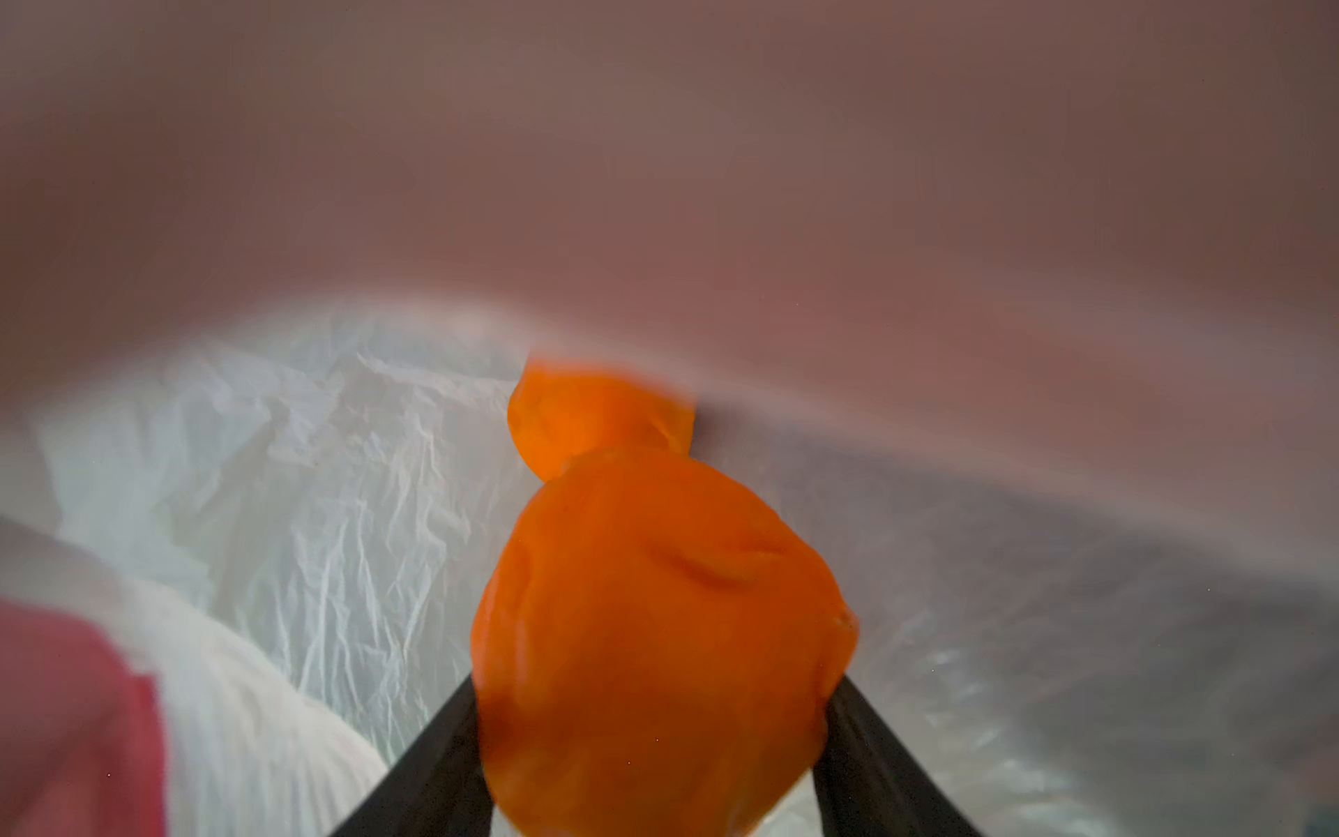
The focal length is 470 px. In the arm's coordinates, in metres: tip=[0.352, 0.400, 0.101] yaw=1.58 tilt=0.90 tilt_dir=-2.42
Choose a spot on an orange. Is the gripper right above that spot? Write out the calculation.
Orange: pixel (574, 411)
Going straight down, the gripper lands at: (659, 683)
Gap right in the image ≈ -0.057 m
Gap up in the image ≈ 0.063 m
Image right, in the arm's axes = (cos(yaw), sin(yaw)) = (cos(1.58), sin(1.58)) = (-0.009, 1.000)
Image up, in the arm's axes = (-sin(yaw), cos(yaw)) = (-1.000, -0.009)
Move = gap right · image right + gap up · image up = -0.057 · (-0.009, 1.000) + 0.063 · (-1.000, -0.009) = (-0.062, -0.058) m
Goal = tip + move = (0.352, 0.400) + (-0.062, -0.058) = (0.290, 0.342) m
Length of the move = √((-0.062)² + (-0.058)²) = 0.085 m
Lined up (within 0.02 m)? 0.085 ≥ 0.02, so no
